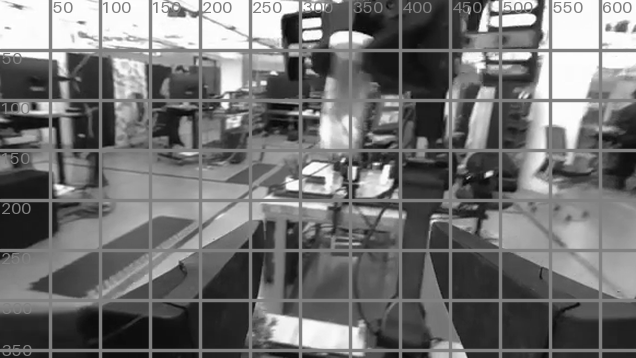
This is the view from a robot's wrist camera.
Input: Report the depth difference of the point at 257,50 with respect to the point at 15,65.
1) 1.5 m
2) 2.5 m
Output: 2
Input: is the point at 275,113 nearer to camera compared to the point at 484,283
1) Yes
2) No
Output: 2
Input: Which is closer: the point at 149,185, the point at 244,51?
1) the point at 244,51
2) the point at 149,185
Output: 2
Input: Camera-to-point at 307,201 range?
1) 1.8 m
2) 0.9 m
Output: 1
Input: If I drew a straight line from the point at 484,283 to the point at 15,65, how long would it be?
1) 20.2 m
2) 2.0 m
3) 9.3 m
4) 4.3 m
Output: 4
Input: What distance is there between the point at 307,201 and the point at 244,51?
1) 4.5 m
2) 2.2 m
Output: 1
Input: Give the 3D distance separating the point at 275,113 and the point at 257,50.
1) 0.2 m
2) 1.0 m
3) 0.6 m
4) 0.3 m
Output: 2
